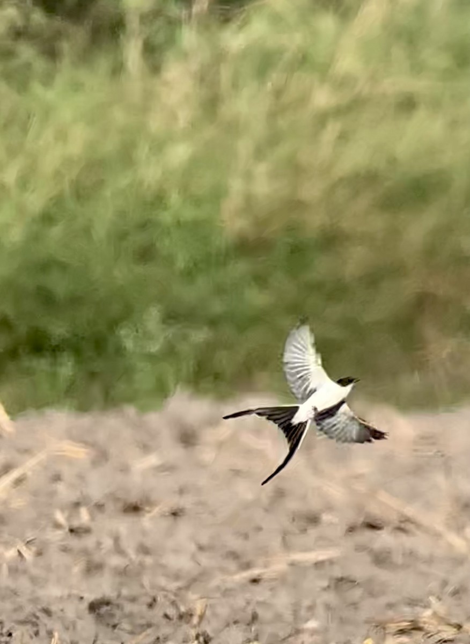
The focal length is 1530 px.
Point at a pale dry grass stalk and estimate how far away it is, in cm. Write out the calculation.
Pixel: (401, 511)
Endpoints: (313, 475), (468, 543)
Size in pixels = √((468 − 313)² + (543 − 475)²) = 169 px
Real size ≈ 27.6 cm
Distance from the camera = focal length × real size ÷ size in pixels = 1530 × 27.6 ÷ 169 = 249.9 cm
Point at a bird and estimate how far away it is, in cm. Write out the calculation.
Pixel: (313, 400)
Endpoints: (287, 336), (337, 441)
Size in pixels = √((337 − 287)² + (441 − 336)²) = 116 px
Real size ≈ 17.6 cm
Distance from the camera = focal length × real size ÷ size in pixels = 1530 × 17.6 ÷ 116 = 232.1 cm
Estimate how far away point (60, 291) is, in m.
3.336
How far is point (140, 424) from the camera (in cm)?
275.4
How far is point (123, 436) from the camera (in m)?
2.706
